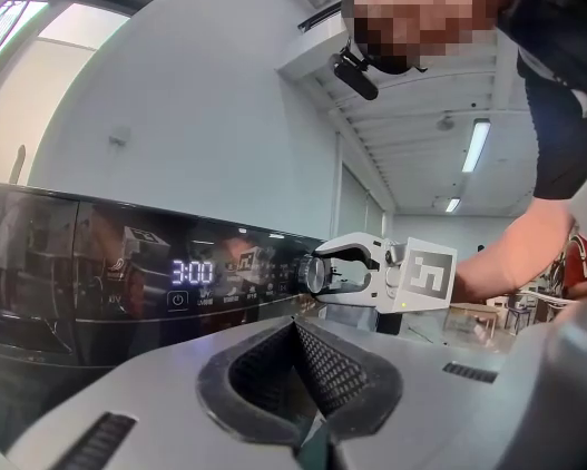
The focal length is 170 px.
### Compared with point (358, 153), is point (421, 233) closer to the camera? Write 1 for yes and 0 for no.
0

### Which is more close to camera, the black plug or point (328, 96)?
black plug not visible

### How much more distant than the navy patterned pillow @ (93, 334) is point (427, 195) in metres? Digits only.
not in frame

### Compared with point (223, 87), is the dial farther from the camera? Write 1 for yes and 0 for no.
0

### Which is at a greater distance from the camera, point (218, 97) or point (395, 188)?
point (395, 188)

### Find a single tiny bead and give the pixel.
single tiny bead not visible

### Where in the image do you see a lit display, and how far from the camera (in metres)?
(192, 273), 0.14 meters

